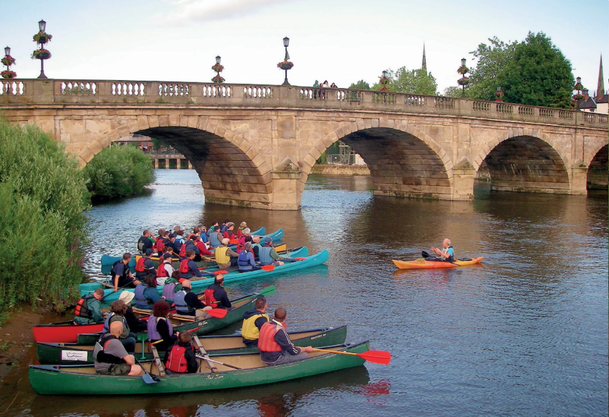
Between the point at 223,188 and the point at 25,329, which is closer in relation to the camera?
the point at 25,329

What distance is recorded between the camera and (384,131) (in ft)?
117

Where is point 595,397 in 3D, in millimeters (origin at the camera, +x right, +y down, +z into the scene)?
(4639, 3006, 9859)

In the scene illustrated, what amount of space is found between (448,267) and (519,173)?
30.6 m

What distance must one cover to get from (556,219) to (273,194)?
13.8 meters

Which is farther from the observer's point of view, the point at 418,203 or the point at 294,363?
the point at 418,203

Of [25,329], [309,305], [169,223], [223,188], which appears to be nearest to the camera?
[25,329]

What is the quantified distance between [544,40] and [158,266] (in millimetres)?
50613

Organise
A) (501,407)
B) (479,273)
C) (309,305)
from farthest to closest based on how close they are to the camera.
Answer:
(479,273), (309,305), (501,407)

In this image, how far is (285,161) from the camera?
30.3m

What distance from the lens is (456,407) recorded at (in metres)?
9.48

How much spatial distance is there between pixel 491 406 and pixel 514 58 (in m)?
54.5

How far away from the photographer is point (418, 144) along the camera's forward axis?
36.1 meters

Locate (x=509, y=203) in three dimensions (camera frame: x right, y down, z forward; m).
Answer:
(12.59, -0.32, 38.03)

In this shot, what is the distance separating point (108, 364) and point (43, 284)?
4.82 meters

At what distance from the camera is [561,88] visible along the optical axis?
55500 mm

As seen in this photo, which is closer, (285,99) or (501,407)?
(501,407)

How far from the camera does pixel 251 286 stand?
16.9 meters

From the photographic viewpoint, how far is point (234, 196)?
1355 inches

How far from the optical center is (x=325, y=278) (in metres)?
17.7

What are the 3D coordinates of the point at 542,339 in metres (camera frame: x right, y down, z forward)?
(4.78, 2.63, 12.41)

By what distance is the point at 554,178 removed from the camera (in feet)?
145

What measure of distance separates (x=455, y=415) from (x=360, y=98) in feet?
83.0
